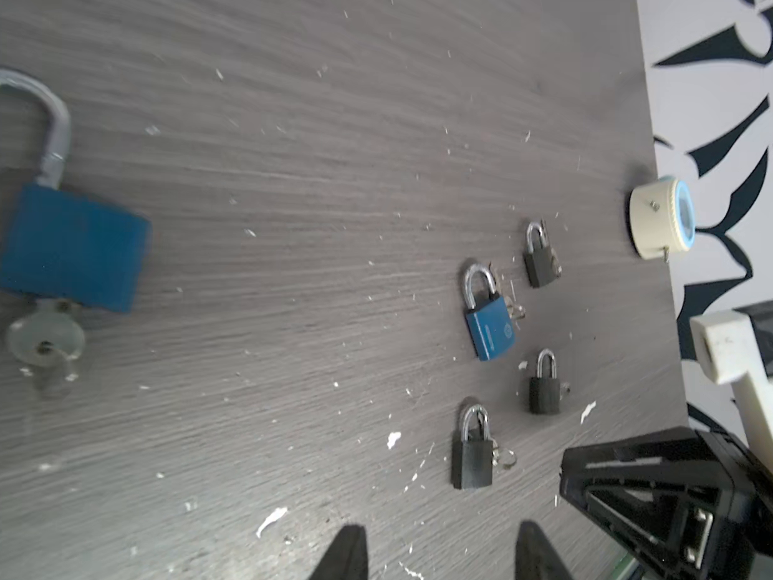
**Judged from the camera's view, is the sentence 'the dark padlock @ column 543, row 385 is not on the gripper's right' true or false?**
false

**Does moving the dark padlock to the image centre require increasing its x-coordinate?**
no

